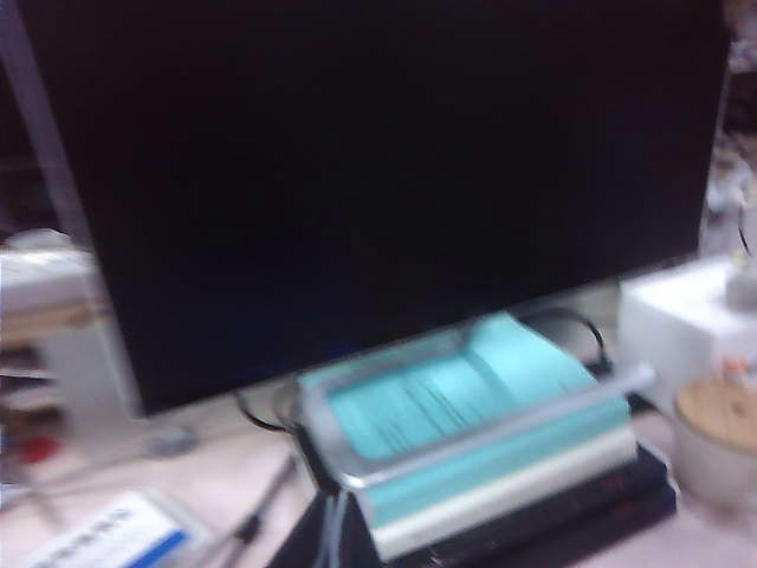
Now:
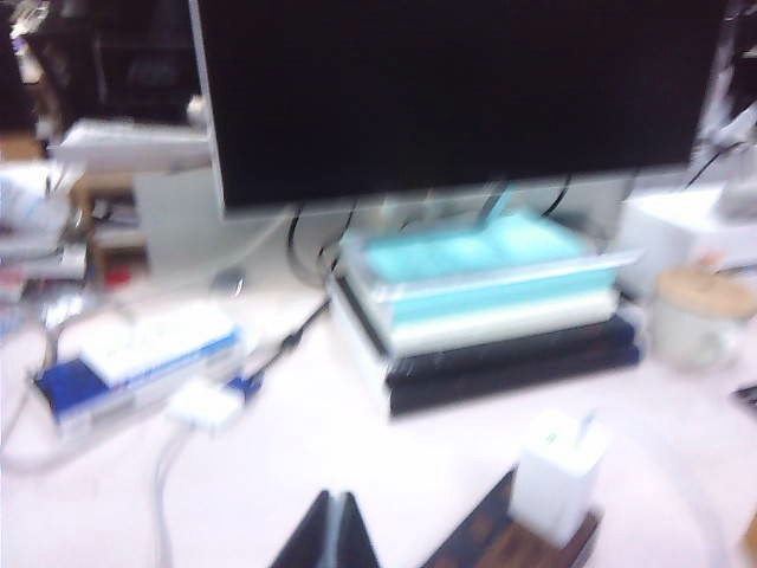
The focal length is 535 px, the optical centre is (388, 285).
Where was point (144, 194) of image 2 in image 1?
[58, 354]
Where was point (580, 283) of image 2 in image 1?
[592, 422]
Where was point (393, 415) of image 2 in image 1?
out of view
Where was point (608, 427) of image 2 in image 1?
out of view
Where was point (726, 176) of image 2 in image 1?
[726, 246]
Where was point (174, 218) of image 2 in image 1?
[96, 379]
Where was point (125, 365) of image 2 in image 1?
out of view
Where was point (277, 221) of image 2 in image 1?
hidden
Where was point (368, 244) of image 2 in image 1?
[332, 392]
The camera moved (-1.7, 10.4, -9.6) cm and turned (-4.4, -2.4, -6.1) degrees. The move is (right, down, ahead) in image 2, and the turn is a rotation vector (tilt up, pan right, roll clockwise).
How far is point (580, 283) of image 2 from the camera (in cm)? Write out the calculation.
In image 1: (592, 422)
Lens distortion: small
With the camera's turn undone = (592, 422) rotated by (4.4, 2.4, 6.1) degrees = (600, 403)
Shift in y = 403 - 283 = 120 px
Pixels from centre = 403 - 285 = 118 px
Depth = (focal length · move down - pixels from centre · move ahead) / shift = (535 · 10.4 - 118 · (-9.6)) / 120 = (5564 - (-1132.8)) / 120 = 6696.8 / 120 = 55.8 cm
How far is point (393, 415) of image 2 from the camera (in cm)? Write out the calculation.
In image 1: out of view, so can't triangulate
Depth ≈ 49.9 cm
